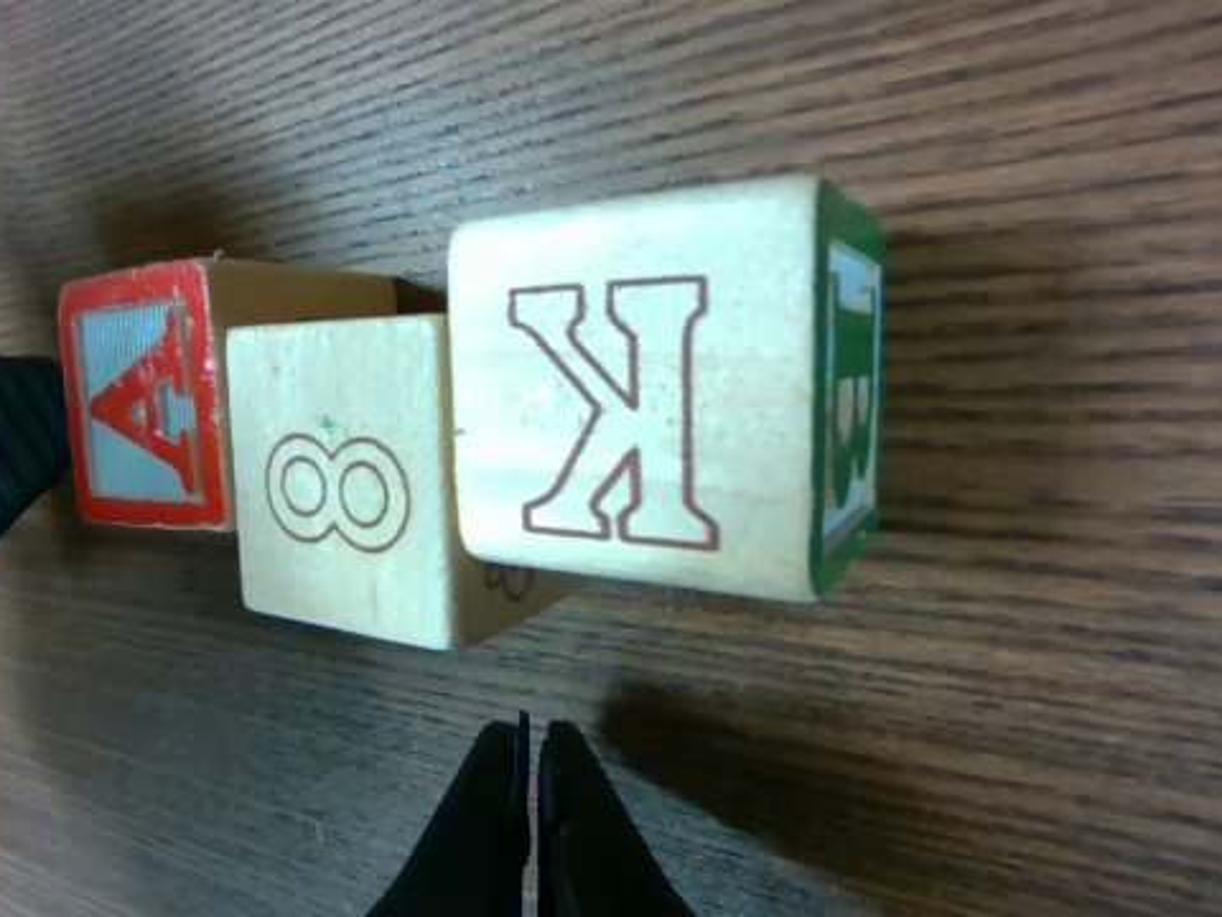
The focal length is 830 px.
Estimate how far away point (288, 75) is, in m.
0.116
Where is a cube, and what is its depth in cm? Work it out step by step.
Pixel: (668, 317)
Opposite edges: (658, 581), (669, 194)
Size in the image = √((669 - 658)² + (581 - 194)²) = 387 px
Physical size ≈ 2.8 cm
Distance from the camera = focal length · physical size / size in the image = 830 · 2.8 / 387 = 6.0 cm
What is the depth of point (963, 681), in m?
0.079
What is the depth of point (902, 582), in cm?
8.0
